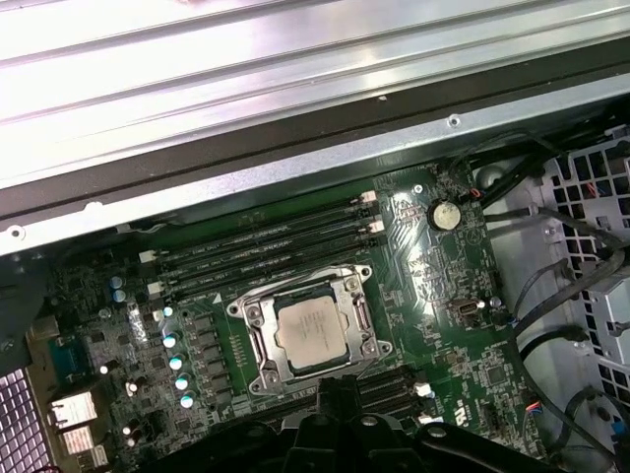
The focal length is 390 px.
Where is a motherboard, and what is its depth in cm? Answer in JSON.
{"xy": [187, 330], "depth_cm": 26.2}
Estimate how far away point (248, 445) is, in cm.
9.9
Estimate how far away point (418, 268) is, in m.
0.279
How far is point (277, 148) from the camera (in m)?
0.120
